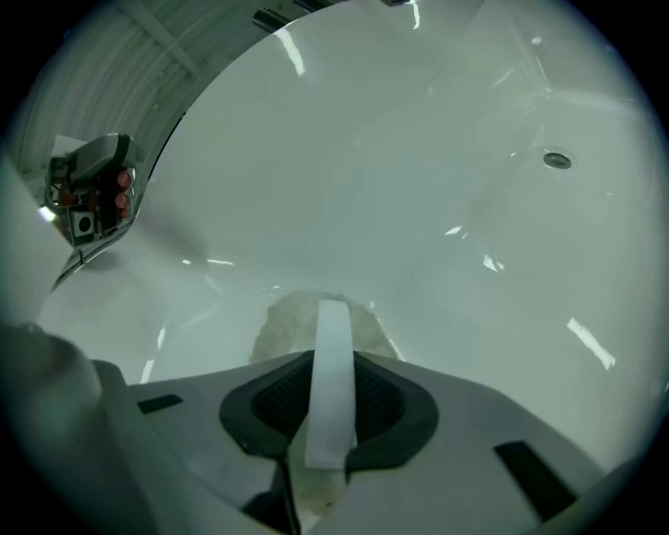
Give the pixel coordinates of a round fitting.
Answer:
(555, 159)

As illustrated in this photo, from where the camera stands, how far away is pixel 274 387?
0.06 m

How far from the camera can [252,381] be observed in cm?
5.7

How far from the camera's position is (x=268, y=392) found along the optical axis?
54mm
